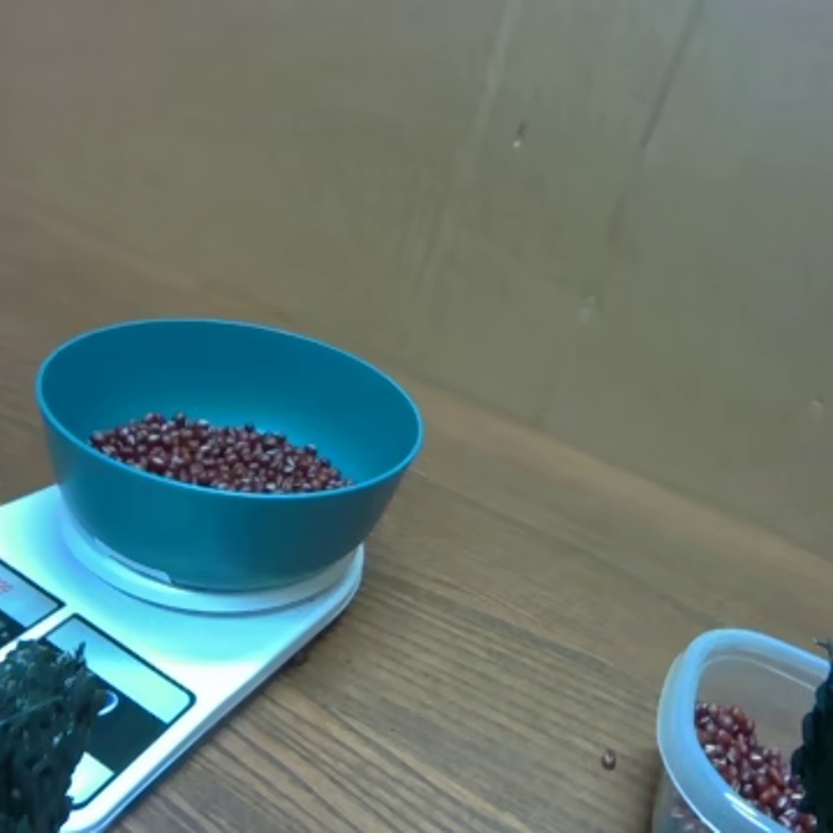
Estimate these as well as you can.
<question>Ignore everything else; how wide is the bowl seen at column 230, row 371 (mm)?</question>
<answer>152</answer>
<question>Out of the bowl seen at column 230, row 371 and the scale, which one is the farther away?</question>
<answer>bowl</answer>
